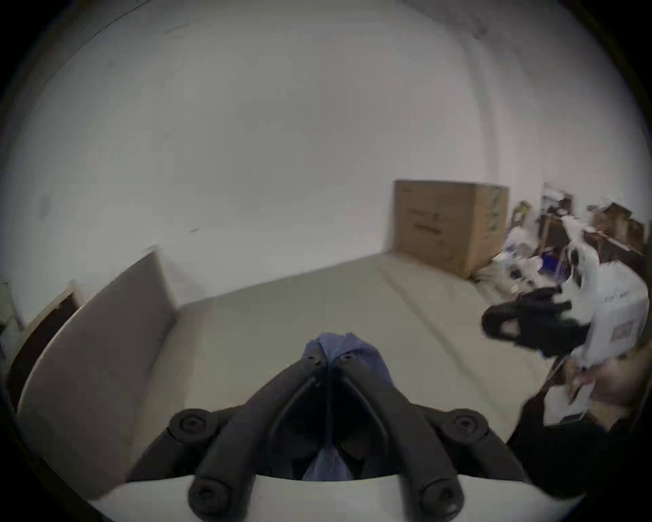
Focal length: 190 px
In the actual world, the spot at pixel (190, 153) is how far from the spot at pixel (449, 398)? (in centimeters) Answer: around 139.5 centimeters
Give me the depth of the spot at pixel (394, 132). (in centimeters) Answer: around 104.6 centimeters
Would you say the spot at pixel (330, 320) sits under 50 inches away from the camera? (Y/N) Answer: Y
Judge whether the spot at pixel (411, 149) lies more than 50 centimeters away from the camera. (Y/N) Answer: Y
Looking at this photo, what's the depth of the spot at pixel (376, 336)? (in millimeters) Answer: around 620 millimeters
